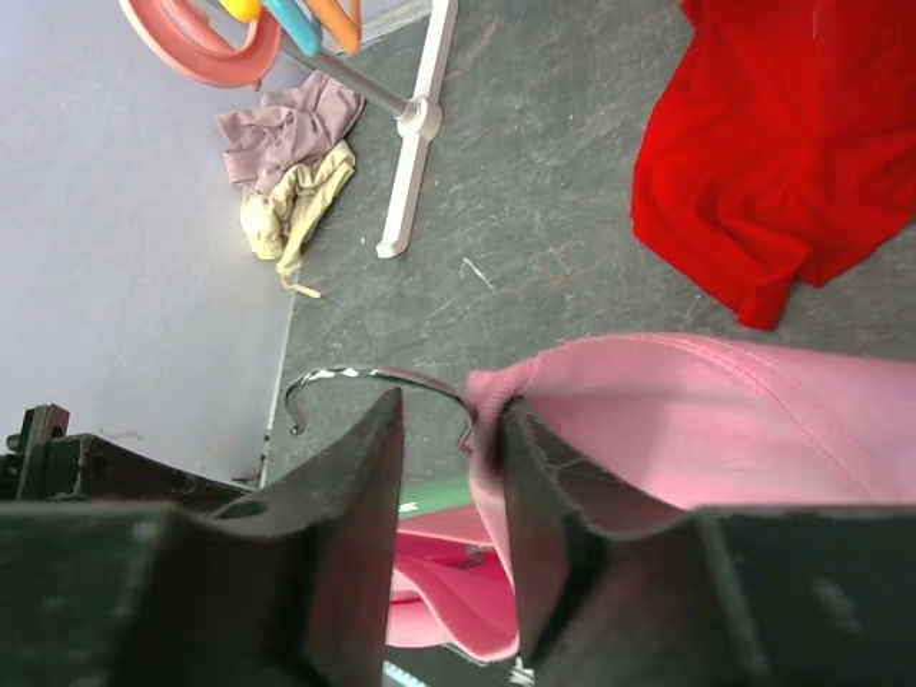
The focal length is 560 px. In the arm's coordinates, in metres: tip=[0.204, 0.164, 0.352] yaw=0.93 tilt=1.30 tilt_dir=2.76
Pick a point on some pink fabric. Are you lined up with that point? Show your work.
Pink fabric: at (713, 421)
Going straight down, the gripper lands at: (463, 411)
Offset right in the picture ≈ 0.045 m
Offset up in the picture ≈ 0.000 m
Picture right, in the arm's axes = (cos(yaw), sin(yaw)) = (cos(0.93), sin(0.93)) = (0.598, 0.802)
Picture up, in the arm's axes = (-sin(yaw), cos(yaw)) = (-0.802, 0.598)
Move = offset right × picture right + offset up × picture up = 0.045 × (0.598, 0.802) + 0.000 × (-0.802, 0.598) = (0.027, 0.036) m
Target = tip + move = (0.204, 0.164) + (0.027, 0.036) = (0.231, 0.200) m
Length of the move = √(0.027² + 0.036²) = 0.045 m
Lined up (within 0.02 m)? 0.045 ≥ 0.02, so no
